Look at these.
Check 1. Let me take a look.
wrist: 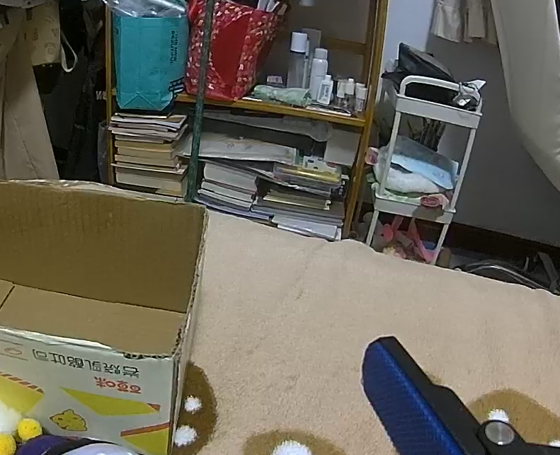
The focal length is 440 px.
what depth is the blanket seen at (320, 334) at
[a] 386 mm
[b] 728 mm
[a]
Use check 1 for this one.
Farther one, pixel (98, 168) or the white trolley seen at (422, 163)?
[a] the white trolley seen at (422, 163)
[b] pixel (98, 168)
[b]
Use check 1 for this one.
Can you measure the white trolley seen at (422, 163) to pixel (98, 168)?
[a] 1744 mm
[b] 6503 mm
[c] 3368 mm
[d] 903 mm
[d]
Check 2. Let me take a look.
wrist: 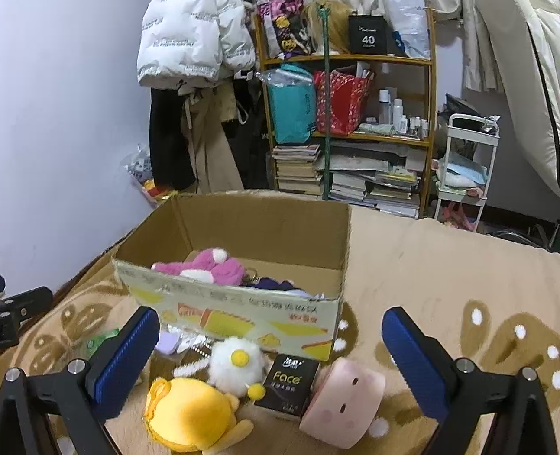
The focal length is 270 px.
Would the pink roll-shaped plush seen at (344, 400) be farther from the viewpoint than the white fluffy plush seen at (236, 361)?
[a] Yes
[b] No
[b]
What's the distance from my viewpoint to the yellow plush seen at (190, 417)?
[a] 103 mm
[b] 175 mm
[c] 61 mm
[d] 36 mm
[b]
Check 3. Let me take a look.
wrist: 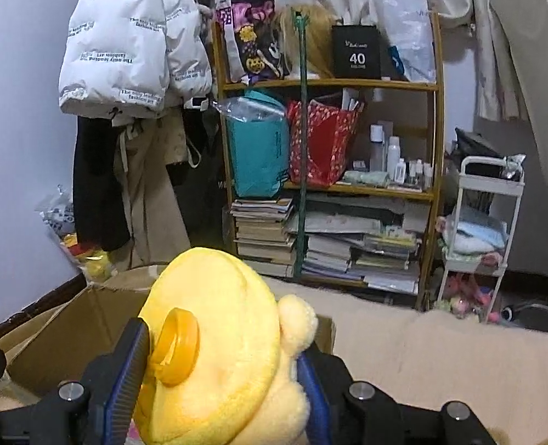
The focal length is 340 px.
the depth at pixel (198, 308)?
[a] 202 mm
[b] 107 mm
[b]
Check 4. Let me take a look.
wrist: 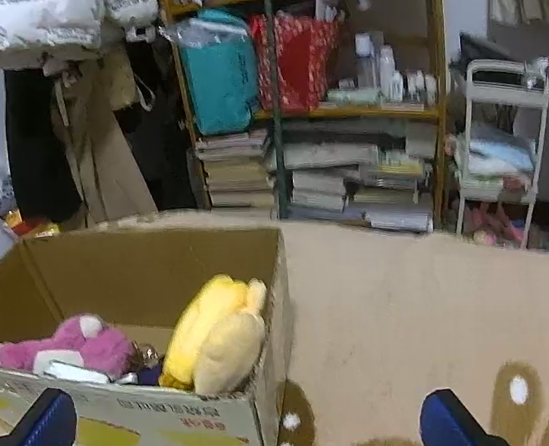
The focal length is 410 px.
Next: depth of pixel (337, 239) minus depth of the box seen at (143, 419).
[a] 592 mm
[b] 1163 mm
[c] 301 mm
[c]
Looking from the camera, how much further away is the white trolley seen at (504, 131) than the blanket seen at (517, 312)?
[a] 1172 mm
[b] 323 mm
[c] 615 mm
[c]
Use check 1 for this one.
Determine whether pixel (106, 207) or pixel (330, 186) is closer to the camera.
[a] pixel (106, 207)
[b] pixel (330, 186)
[a]
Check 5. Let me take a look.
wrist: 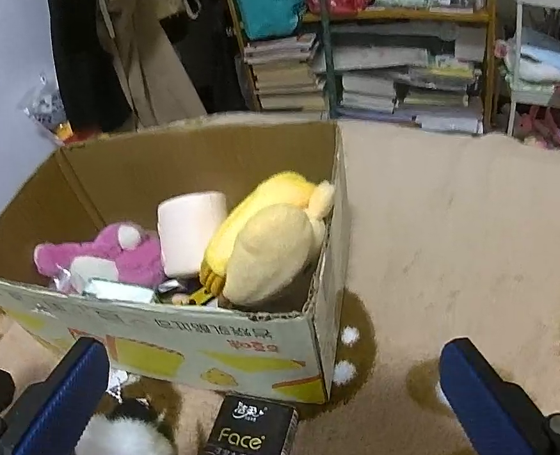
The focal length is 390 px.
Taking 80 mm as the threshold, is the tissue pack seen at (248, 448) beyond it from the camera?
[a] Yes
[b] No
[a]
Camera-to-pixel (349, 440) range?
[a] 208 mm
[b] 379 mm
[a]
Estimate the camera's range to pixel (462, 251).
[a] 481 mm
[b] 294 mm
[b]
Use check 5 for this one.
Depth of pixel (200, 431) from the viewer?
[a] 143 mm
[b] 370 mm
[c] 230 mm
[c]
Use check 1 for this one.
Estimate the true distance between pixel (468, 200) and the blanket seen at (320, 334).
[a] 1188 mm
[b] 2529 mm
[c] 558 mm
[a]
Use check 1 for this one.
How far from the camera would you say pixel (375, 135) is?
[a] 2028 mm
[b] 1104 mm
[b]
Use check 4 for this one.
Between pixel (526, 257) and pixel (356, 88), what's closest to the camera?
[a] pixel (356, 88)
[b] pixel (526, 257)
[b]
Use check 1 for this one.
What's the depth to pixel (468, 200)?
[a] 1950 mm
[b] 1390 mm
[b]
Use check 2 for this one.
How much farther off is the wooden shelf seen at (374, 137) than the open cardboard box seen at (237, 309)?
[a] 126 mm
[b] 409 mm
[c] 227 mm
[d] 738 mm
[d]
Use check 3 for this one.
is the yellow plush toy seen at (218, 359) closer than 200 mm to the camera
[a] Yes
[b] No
[a]
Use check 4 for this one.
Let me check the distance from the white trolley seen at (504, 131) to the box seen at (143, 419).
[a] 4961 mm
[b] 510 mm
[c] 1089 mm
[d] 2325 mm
[c]
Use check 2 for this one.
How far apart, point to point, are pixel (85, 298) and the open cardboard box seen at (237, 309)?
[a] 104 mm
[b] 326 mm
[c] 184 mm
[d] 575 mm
[b]
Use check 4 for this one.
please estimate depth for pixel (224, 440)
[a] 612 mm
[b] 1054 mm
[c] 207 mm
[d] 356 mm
[c]
